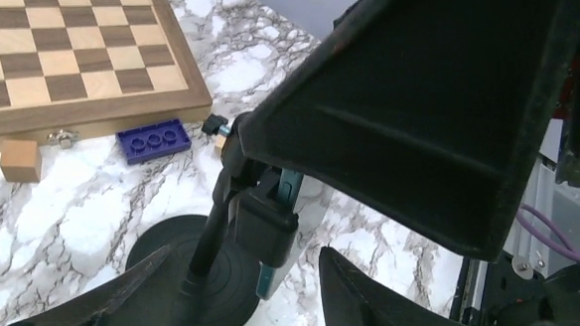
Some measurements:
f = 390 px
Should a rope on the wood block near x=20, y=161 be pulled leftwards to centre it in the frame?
No.
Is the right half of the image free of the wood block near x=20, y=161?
Yes.
